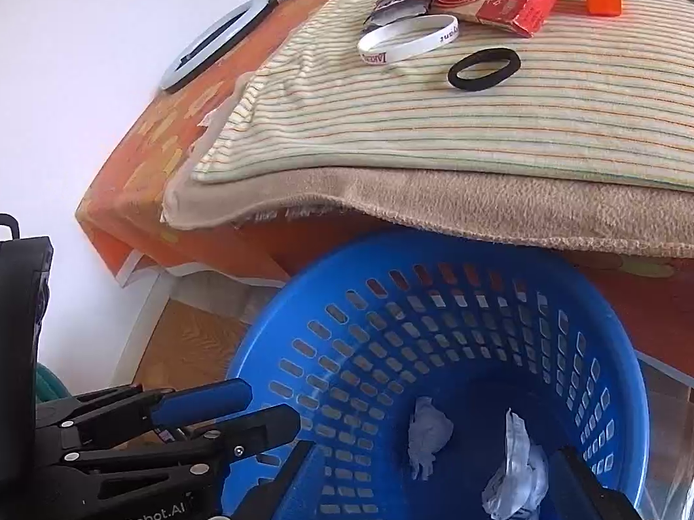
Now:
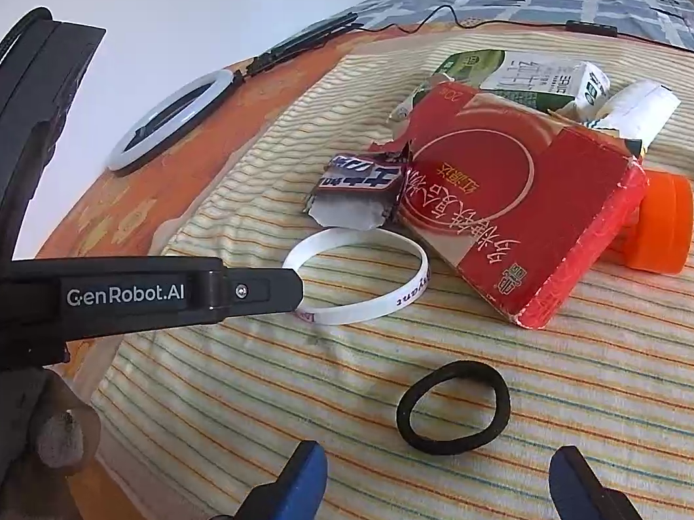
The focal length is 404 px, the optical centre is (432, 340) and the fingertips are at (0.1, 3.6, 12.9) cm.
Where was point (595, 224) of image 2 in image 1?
out of view
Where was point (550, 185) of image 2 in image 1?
out of view
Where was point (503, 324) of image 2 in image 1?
[511, 37]
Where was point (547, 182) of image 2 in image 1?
out of view
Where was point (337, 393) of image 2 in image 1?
[406, 85]
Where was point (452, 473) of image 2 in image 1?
[489, 96]
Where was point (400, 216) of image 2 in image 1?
[434, 8]
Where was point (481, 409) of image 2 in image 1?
[502, 65]
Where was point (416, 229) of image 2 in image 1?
[446, 10]
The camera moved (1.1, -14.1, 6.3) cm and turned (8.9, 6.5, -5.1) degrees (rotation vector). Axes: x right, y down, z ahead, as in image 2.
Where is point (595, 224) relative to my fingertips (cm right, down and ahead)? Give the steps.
Same point in image 1: out of view, so can't triangulate
Depth by eye ≈ 12.6 cm
Right of the camera ≈ 5.6 cm
Down from the camera ≈ -4.0 cm
From the fingertips = (right, down, depth) − fingertips = (5.6, -4.0, 12.6) − (0.1, 3.6, 12.9) = (5.5, -7.6, -0.3) cm
Between the fingers? no
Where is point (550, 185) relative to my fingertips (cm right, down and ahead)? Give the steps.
Same point in image 1: out of view, so can't triangulate
Depth by eye ≈ 13.7 cm
Right of the camera ≈ 4.4 cm
Down from the camera ≈ -5.7 cm
From the fingertips = (right, down, depth) − fingertips = (4.4, -5.7, 13.7) − (0.1, 3.6, 12.9) = (4.3, -9.3, 0.8) cm
Between the fingers? no
